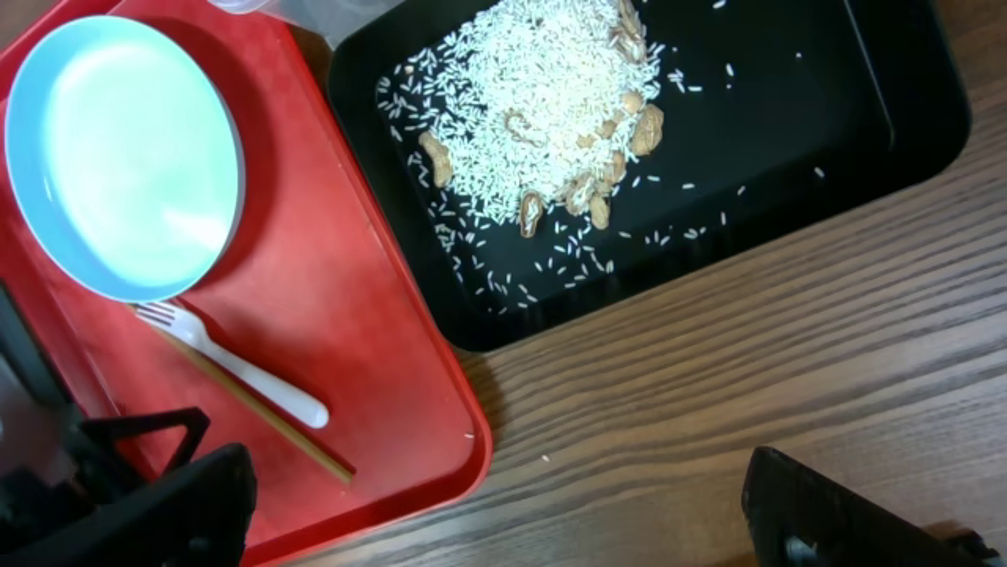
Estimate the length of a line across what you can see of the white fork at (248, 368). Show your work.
Actual size ≈ 16.0 cm
Edges: (148, 304), (328, 419)
Apparent size = √((328 - 148)² + (419 - 304)²) = 214 px
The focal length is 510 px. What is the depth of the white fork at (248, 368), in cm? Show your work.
Depth = focal length × actual size / apparent size = 510 × 16.0 / 214 = 38.1 cm
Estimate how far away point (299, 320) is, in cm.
35.1
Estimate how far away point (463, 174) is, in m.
0.308
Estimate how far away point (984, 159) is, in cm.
25.4
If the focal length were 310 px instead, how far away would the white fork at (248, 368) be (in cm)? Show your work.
Depth = focal length × actual size / apparent size = 310 × 16.0 / 214 = 23.2 cm
